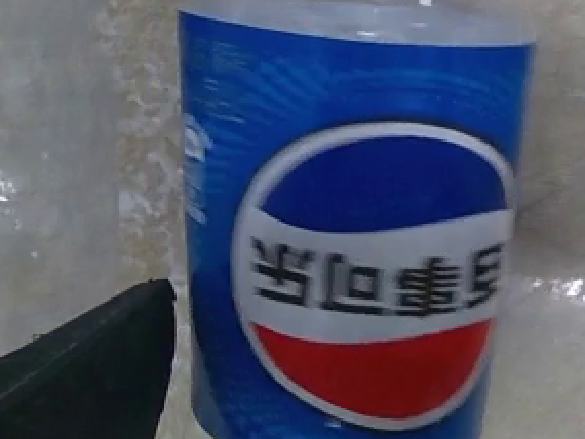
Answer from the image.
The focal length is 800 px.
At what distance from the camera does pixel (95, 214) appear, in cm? Around 20 centimeters.
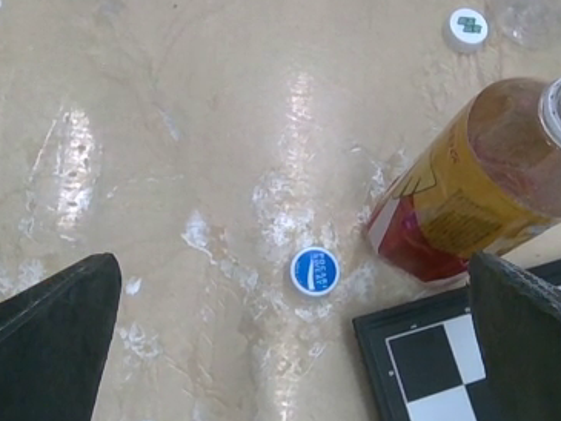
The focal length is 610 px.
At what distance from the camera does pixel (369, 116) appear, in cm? Around 40 centimeters.
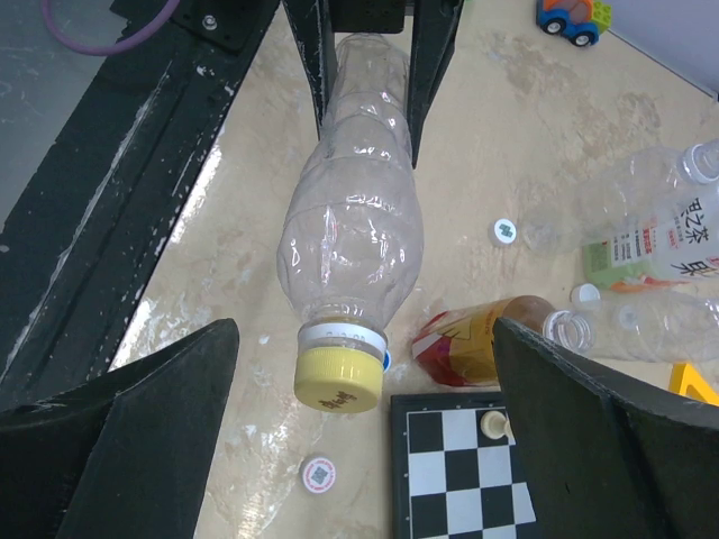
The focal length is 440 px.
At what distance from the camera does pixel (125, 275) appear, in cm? Around 36 centimeters.
